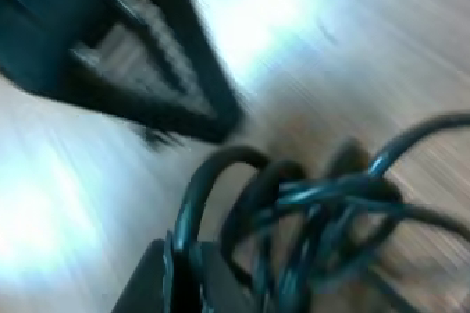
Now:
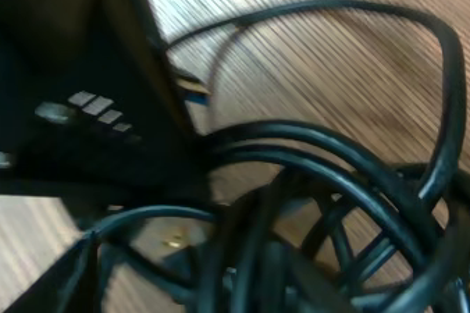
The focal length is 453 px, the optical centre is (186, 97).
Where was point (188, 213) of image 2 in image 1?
on the gripper
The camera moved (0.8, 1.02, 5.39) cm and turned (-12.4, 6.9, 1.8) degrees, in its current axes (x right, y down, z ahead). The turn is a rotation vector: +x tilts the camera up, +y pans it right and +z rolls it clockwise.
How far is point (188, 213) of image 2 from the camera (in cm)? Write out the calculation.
Same point in image 1: it moves with the camera, so can't triangulate
Estimated depth ≈ 13.6 cm
